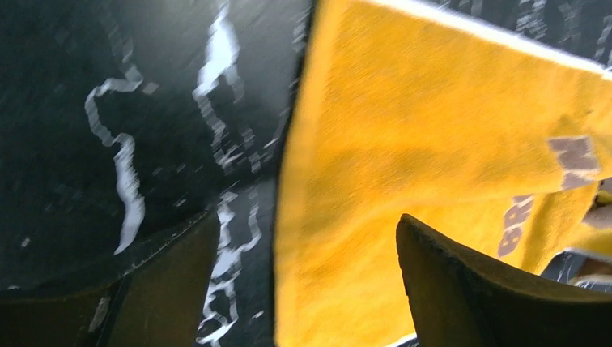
Operator: Give me the depth of the spot at pixel (x=201, y=185).
Robot: 5.9 inches
Operator: I want to know how far the spot at pixel (x=89, y=173) is from the camera.
Robot: 5.1 inches
Operator: Depth of the spot at pixel (x=83, y=27) from the viewer?
Robot: 4.4 inches
Operator: How far do you reckon the spot at pixel (x=154, y=192) is from the spot at pixel (x=194, y=183)?
Robot: 0.6 inches
